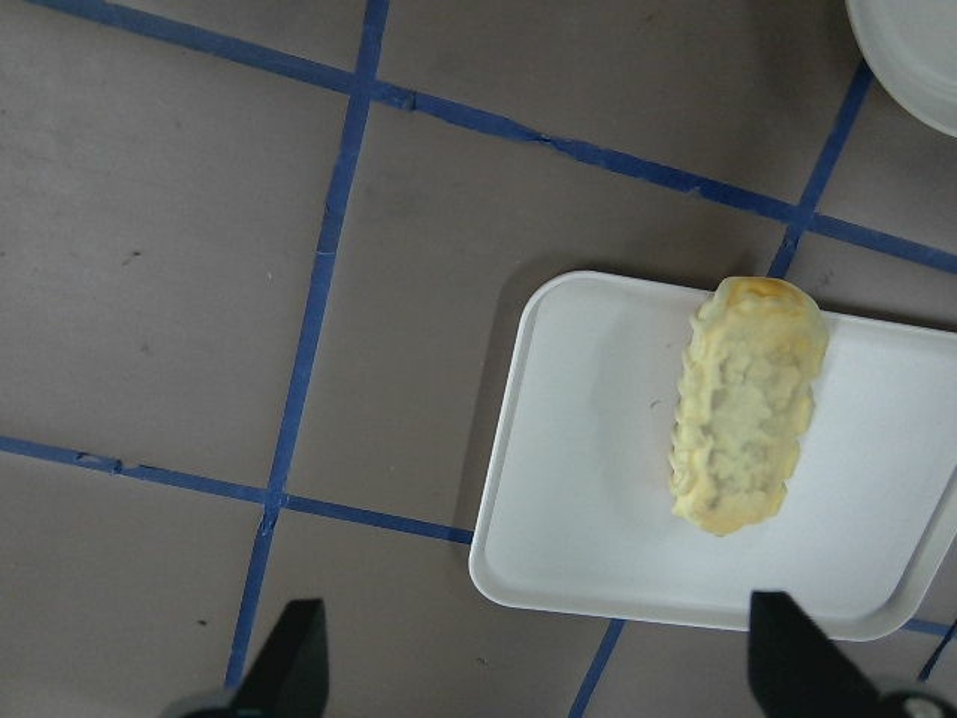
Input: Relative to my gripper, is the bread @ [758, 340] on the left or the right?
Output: right
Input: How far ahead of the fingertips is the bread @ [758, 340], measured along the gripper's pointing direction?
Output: 18.4 centimeters
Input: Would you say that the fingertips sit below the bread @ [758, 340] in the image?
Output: yes
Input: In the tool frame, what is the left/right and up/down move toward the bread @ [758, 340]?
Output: right by 12.2 centimeters and up by 4.7 centimeters
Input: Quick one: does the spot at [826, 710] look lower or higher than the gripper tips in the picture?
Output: lower
